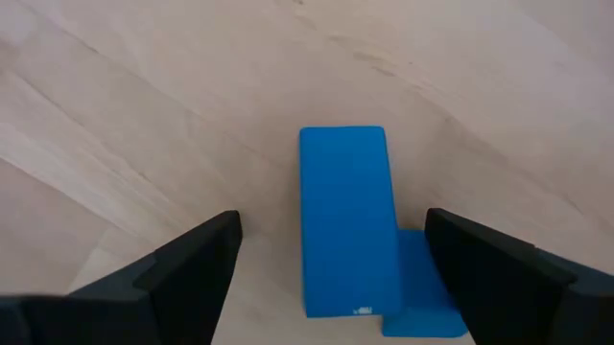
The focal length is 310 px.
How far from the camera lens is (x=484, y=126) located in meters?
0.110

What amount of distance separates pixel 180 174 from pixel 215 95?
29mm

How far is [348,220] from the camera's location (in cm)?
8.5

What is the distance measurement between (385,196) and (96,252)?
3.79 inches

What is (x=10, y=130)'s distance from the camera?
0.099 metres

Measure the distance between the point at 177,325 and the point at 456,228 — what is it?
0.245 feet

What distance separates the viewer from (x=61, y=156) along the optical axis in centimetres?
10.1

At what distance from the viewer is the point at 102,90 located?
0.332 ft

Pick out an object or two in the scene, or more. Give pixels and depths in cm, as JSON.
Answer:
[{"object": "upright dark blue block", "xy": [344, 219], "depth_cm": 8.5}]

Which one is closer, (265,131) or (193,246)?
(193,246)

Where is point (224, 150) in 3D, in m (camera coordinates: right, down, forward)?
(-0.028, -0.007, 0.105)

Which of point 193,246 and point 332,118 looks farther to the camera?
point 332,118

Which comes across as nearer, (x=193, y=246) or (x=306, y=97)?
(x=193, y=246)

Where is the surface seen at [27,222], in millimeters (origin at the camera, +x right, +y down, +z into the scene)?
(-92, 18, 100)

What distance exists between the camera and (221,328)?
0.348 feet

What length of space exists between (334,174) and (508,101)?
0.075 metres

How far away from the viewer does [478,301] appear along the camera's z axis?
7.7 centimetres

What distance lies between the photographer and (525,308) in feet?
0.207
